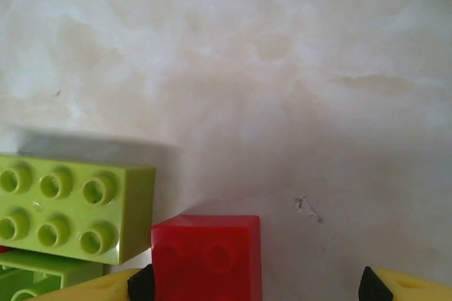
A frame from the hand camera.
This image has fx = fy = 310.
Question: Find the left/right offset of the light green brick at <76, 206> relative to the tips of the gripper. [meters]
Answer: It's 0.060 m left.

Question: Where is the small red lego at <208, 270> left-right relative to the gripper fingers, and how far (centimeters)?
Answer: For the small red lego at <208, 270>: 1.4 cm left.

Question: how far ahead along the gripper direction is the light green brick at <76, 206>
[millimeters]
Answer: Something like 20 mm.

